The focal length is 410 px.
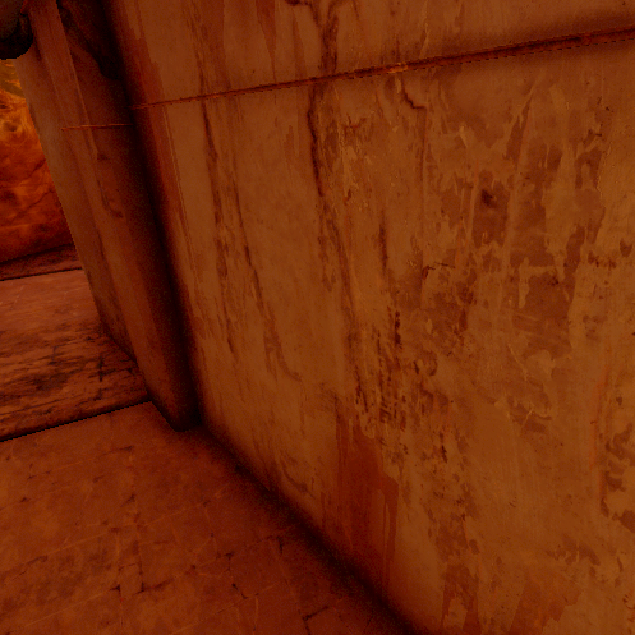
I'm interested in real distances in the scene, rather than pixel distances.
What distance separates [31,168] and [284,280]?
12921 millimetres

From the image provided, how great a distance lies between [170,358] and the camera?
422 cm

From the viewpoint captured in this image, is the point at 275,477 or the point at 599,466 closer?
the point at 599,466

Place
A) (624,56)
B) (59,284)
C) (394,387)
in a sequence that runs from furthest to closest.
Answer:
(59,284), (394,387), (624,56)

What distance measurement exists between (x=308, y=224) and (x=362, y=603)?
260cm

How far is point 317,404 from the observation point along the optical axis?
2556mm

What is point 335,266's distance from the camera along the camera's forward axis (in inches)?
79.8

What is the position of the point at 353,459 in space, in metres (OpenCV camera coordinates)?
(0.22, 0.88, 2.43)

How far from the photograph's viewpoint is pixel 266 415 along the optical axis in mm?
3224

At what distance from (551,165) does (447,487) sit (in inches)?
55.6

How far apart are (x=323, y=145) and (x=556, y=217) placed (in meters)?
1.03

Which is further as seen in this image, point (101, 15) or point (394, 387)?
point (101, 15)

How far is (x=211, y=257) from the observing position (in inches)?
121

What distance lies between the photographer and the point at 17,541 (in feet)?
11.1

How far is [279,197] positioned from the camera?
7.27 ft

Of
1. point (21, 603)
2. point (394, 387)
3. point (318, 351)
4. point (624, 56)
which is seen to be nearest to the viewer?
point (624, 56)

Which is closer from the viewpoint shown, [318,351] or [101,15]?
[318,351]

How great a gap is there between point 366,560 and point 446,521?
1.05 meters

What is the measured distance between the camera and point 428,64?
1.37 metres

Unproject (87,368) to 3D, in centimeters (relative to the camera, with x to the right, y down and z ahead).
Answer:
(-334, 77, 601)

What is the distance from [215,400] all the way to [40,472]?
76.6 inches

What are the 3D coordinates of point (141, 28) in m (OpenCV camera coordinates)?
(-1.12, -1.82, 2.82)

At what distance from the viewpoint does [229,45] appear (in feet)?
7.09
